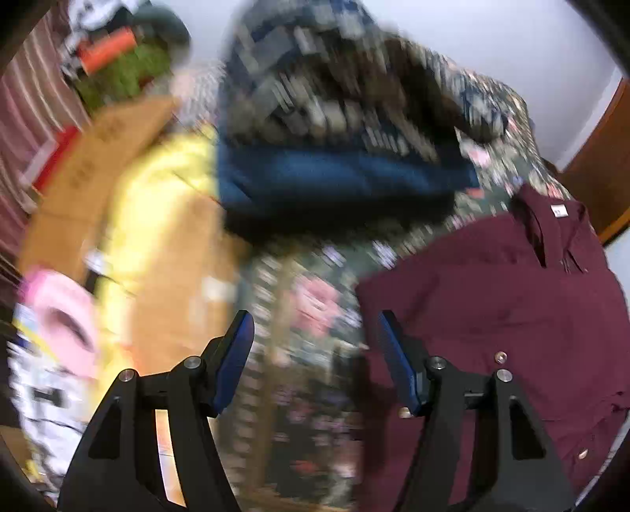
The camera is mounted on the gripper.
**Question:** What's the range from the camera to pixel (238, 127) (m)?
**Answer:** 0.117 meters

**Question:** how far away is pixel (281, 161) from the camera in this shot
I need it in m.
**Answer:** 0.137 meters

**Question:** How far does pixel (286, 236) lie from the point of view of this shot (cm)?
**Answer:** 26.0 centimeters

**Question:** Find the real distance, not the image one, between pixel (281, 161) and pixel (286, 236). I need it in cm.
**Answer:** 12.9 centimeters

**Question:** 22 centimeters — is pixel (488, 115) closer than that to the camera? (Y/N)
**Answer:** Y

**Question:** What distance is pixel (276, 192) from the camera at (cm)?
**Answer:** 14.7 centimeters

